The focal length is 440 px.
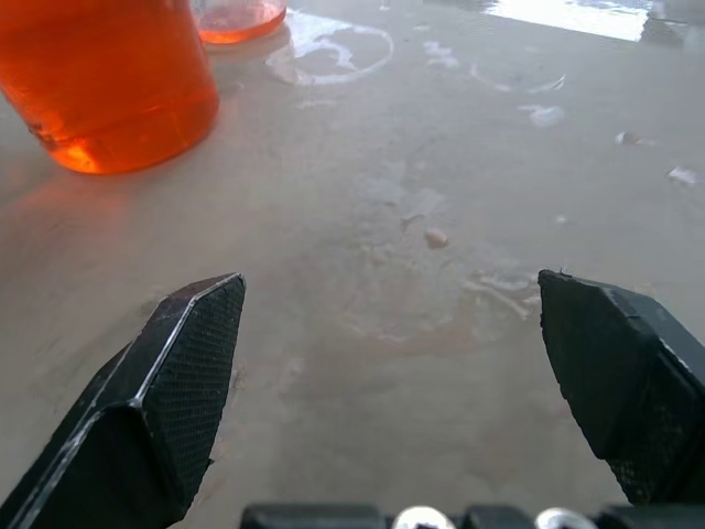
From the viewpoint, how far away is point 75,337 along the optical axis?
0.441ft

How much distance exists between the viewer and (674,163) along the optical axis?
164 millimetres

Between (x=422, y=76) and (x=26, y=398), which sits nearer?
(x=26, y=398)

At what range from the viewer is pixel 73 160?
186 mm

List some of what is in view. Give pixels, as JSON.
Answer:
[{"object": "handled cup", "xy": [106, 84]}]

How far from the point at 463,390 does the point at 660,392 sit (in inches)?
2.26

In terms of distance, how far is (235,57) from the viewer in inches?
9.82

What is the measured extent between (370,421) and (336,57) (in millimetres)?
201

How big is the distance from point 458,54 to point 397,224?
0.419ft

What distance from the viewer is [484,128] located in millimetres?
188

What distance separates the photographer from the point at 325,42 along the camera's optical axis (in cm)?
25.3

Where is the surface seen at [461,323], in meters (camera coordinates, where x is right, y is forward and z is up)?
(0.034, 0.131, -0.017)

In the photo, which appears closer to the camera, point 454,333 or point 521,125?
point 454,333

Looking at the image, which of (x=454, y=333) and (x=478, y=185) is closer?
(x=454, y=333)

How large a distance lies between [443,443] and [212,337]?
6.3cm

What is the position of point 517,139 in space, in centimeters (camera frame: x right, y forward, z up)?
(7.1, 18.1, 5.2)

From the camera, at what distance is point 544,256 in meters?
0.14

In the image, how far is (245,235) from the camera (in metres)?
0.16
